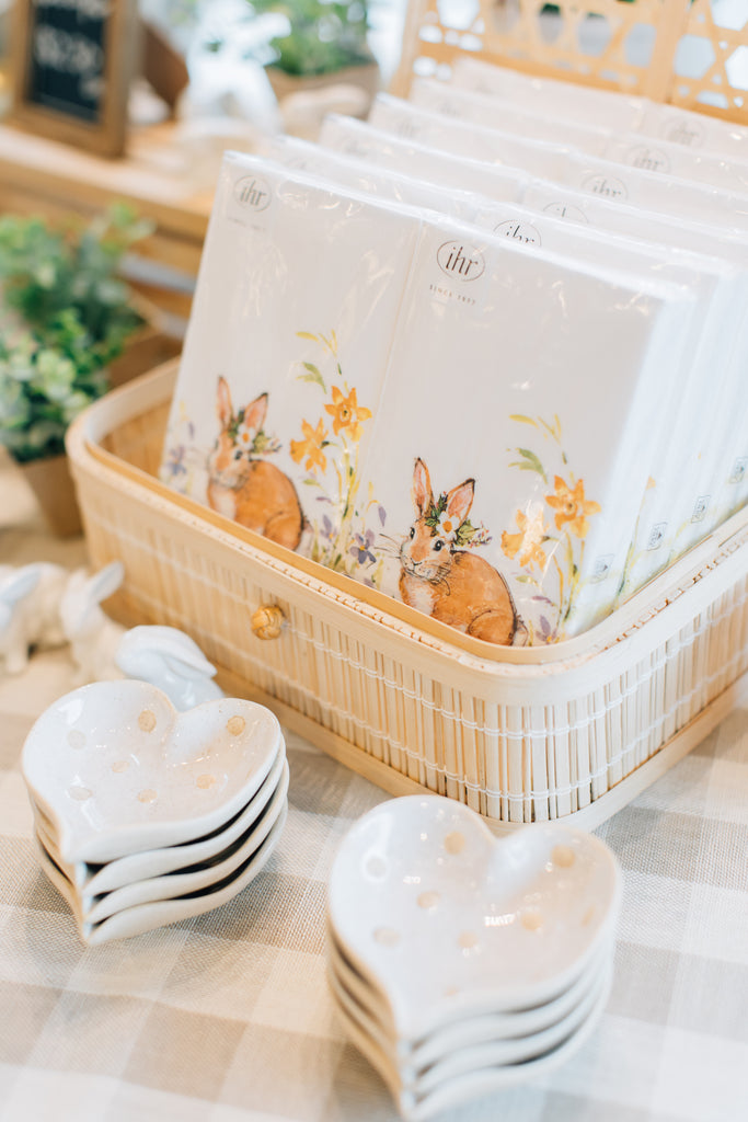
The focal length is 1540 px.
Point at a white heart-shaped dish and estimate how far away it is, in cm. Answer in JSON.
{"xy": [467, 909], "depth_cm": 61.6}
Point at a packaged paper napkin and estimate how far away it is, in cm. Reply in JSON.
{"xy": [519, 431], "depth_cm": 66.6}
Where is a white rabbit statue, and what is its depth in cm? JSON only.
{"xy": [92, 622], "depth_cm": 77.2}
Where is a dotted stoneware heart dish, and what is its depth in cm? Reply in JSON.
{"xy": [144, 767], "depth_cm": 67.6}
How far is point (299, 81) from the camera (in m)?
0.97
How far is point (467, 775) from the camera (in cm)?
68.4
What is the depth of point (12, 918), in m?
0.67
